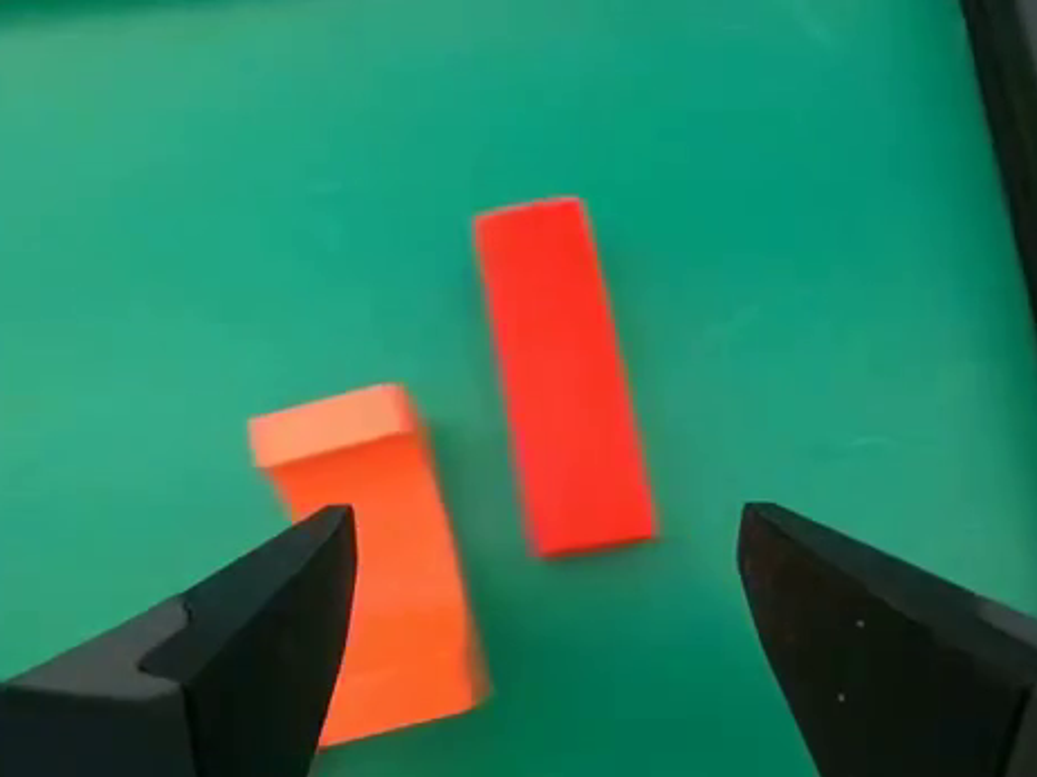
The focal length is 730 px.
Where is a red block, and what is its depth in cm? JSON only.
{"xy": [589, 504], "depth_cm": 14.8}
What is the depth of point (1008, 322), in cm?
15.3
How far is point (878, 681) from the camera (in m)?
0.07
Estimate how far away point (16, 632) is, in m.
0.16
